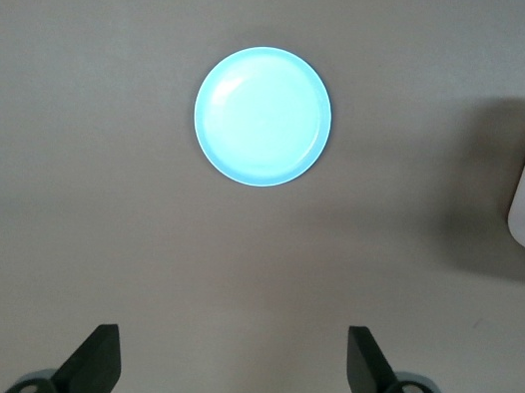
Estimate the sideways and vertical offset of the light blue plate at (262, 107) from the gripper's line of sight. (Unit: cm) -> The move is 2 cm right and 16 cm up.
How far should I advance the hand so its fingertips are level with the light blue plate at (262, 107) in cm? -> 38 cm forward.
